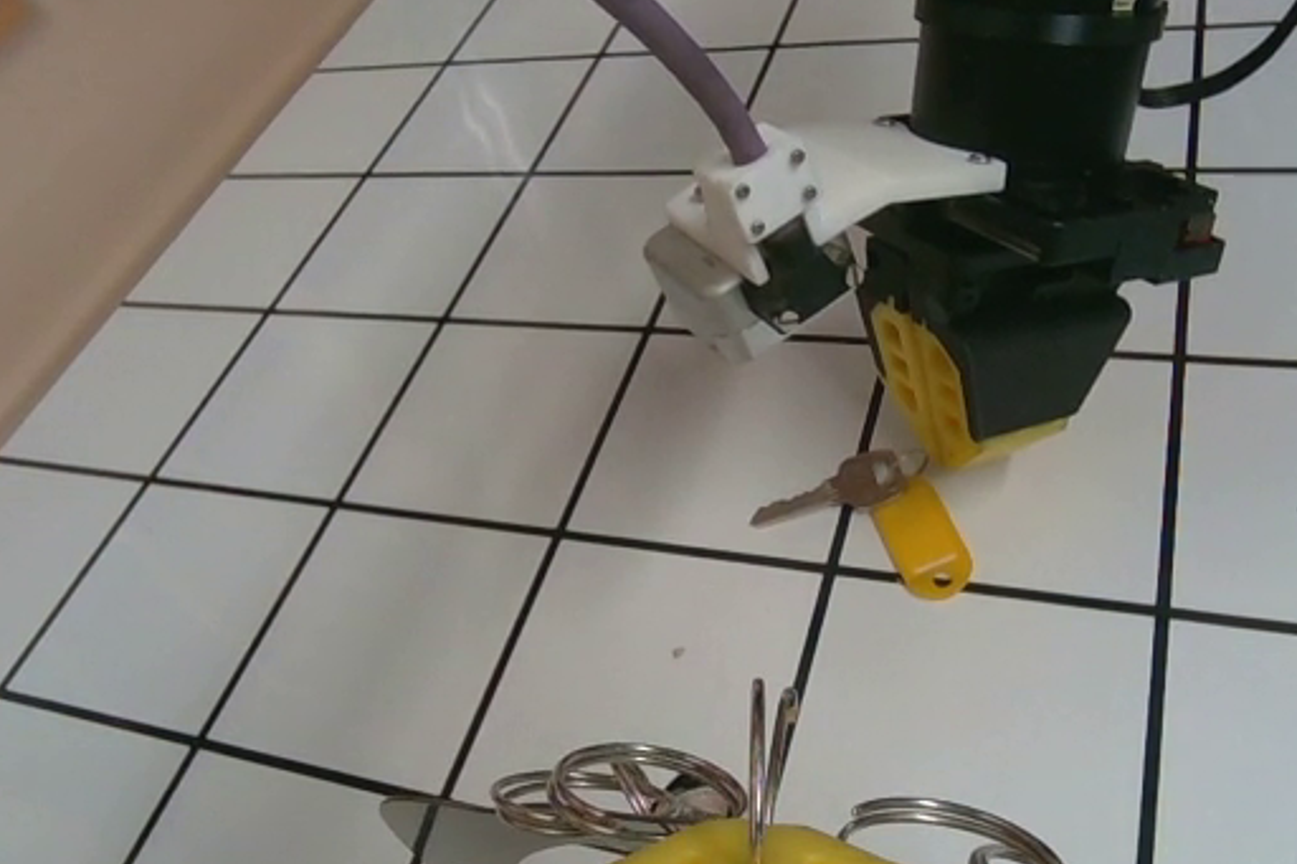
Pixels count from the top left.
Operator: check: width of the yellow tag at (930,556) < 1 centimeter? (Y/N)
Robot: N.
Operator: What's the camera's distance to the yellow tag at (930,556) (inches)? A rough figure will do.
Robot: Roughly 12 inches.
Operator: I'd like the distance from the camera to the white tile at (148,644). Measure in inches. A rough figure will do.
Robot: Roughly 15 inches.
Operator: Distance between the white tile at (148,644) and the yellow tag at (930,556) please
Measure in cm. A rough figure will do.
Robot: Roughly 29 centimeters.
